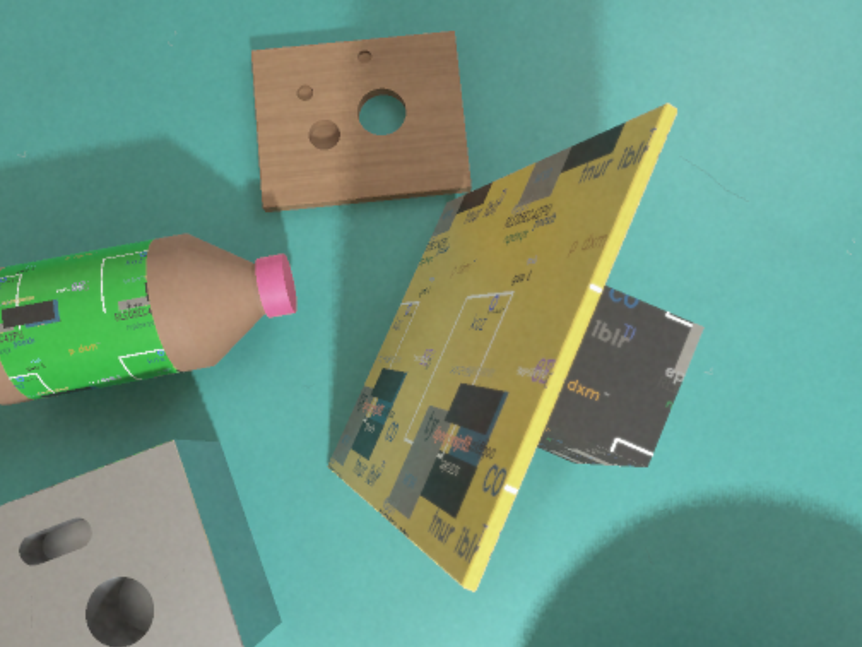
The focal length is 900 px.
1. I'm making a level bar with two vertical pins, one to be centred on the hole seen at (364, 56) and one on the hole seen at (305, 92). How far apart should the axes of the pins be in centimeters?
4
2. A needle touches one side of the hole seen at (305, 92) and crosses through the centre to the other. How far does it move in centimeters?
1
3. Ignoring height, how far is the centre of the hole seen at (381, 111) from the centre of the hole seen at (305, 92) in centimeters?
4
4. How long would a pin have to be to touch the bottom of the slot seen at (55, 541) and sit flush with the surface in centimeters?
2
